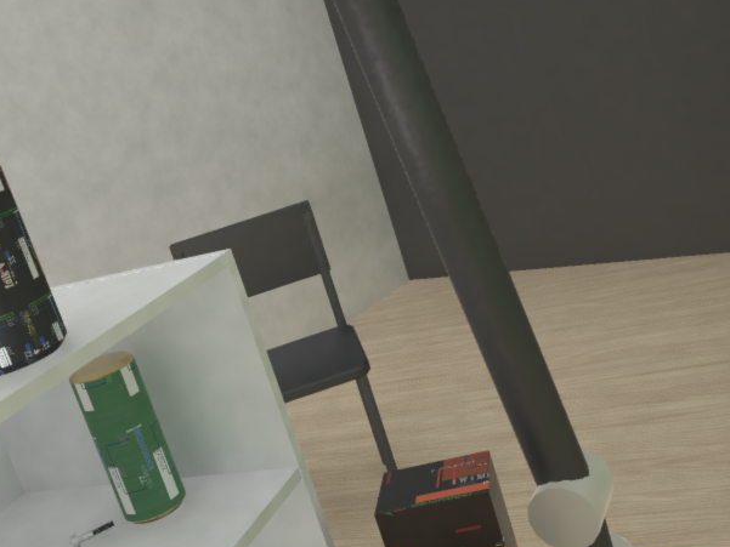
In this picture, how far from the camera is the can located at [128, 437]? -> 757 millimetres
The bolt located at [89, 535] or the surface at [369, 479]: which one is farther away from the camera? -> the surface at [369, 479]
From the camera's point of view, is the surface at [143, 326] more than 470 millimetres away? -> yes
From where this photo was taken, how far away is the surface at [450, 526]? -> 748 millimetres
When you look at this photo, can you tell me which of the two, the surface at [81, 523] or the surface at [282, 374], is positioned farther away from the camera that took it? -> the surface at [282, 374]
